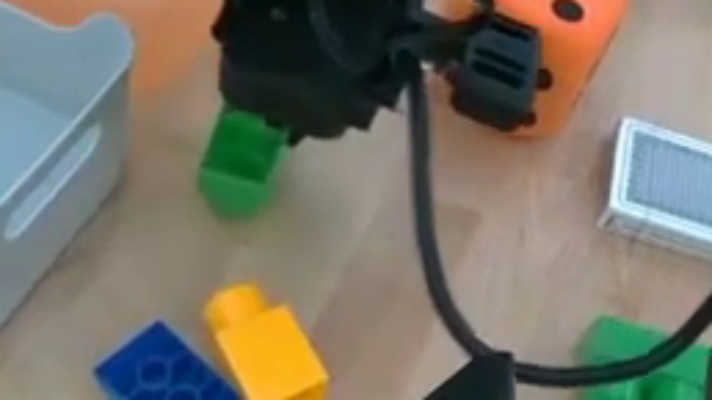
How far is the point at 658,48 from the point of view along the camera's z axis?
1.769 ft

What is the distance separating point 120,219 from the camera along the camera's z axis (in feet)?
1.390

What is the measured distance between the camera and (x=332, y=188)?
17.63 inches

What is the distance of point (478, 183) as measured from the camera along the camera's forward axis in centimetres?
46.1

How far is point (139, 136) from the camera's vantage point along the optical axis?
0.451m

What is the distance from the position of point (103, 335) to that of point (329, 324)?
0.304 ft

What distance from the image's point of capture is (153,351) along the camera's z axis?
370 millimetres

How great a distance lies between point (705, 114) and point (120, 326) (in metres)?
0.343

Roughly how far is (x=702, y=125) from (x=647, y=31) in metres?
0.077

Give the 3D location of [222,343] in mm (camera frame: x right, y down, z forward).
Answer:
(-50, 56, 363)

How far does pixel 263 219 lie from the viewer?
43.3cm

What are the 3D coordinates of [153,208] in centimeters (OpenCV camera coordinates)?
(-8.9, 0.4, 43.0)

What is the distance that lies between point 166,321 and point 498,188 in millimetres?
174

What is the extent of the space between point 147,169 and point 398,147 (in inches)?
4.77

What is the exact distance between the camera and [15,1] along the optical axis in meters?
0.435

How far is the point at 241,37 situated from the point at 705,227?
0.264 m

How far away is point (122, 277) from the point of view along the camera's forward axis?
408mm

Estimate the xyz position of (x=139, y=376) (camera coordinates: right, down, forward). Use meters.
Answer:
(-0.081, 0.068, 0.362)
